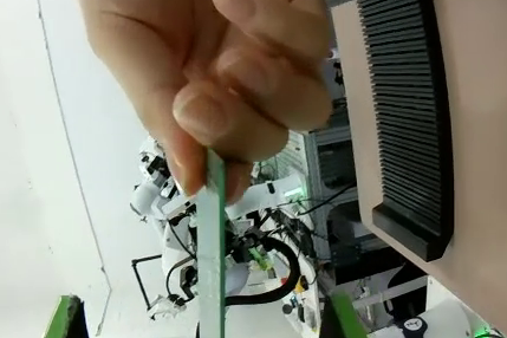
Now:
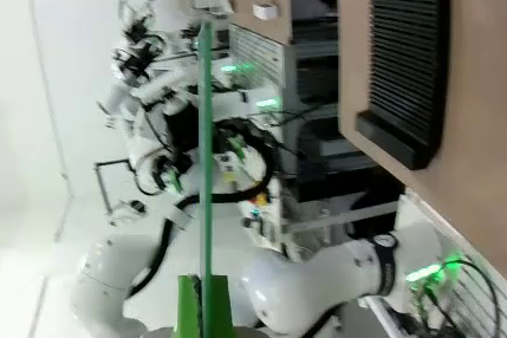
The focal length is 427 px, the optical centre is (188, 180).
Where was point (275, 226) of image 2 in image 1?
[315, 311]
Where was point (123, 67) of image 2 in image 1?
[150, 168]
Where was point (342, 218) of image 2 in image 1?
[379, 296]
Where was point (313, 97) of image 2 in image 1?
[339, 180]
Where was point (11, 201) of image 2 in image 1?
[50, 296]
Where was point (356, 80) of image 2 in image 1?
[371, 174]
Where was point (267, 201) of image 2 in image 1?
[304, 288]
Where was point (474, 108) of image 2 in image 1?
[480, 196]
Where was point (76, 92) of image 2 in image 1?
[109, 188]
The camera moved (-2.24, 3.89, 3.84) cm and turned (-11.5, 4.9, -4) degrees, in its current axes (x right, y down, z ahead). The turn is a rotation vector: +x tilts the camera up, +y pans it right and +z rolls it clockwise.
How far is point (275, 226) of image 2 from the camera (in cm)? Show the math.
Match in image 1: (315, 311)
Lens distortion: too large to triangulate
Depth ≈ 200.6 cm
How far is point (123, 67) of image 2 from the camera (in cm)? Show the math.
Match in image 1: (150, 168)
Lens distortion: small
With the camera's turn undone = (150, 168) rotated by (11.5, -4.9, 4) degrees = (115, 76)
Parallax in y = 76 - 67 = 9 px, too small to triangulate
Depth ≈ 153.6 cm
